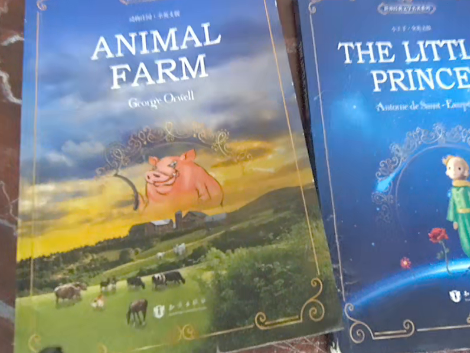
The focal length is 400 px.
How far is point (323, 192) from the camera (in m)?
0.220
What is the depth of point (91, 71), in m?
0.224
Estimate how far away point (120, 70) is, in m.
0.226
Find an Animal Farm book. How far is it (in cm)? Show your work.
Pixel: (175, 262)
Edge pixels: (20, 184), (306, 151)
Size in pixels = sqrt((306 - 20)^2 + (184 - 151)^2) = 288 px
True size ≈ 14.7 cm
Distance from the camera = focal length * true size / size in pixels = 400 * 14.7 / 288 = 20.4 cm
